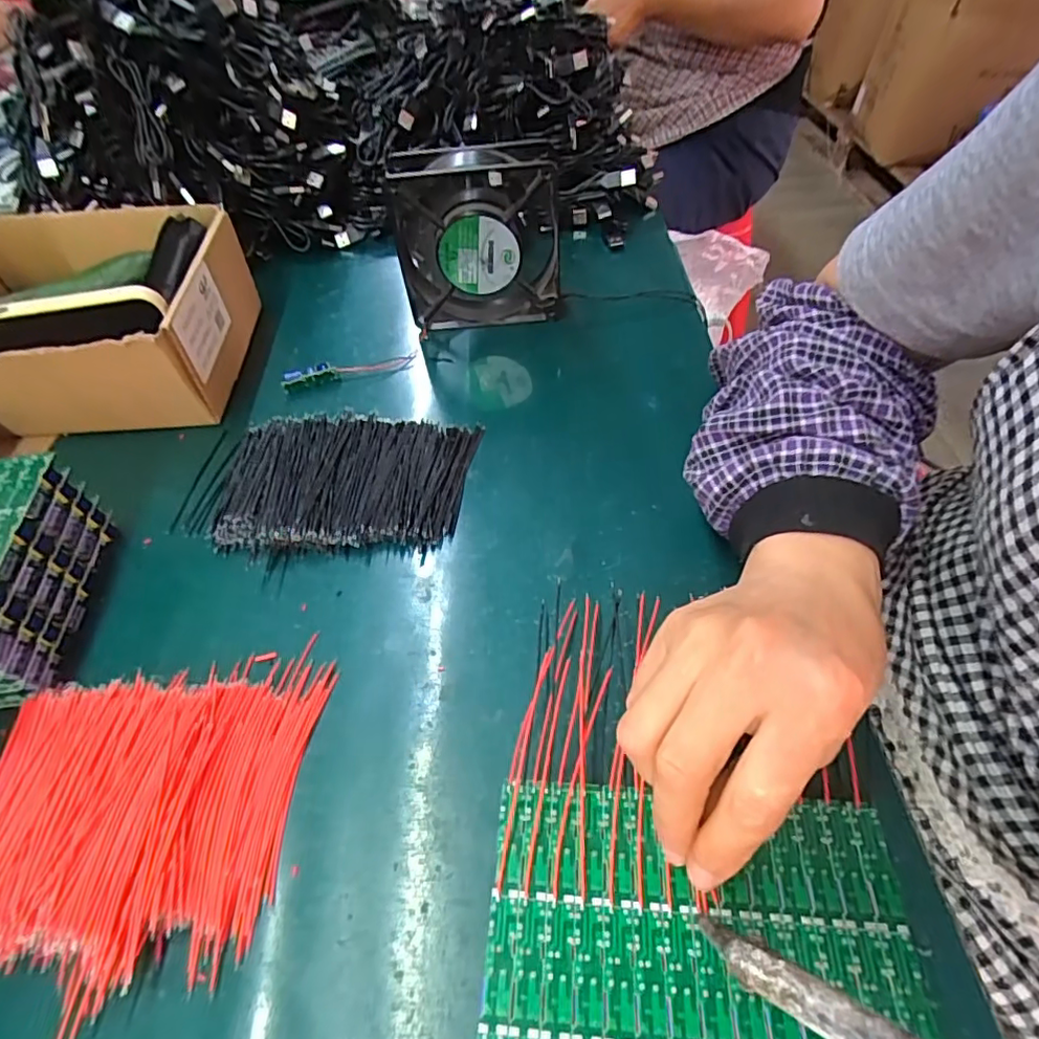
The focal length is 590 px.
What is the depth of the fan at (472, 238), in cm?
45.3
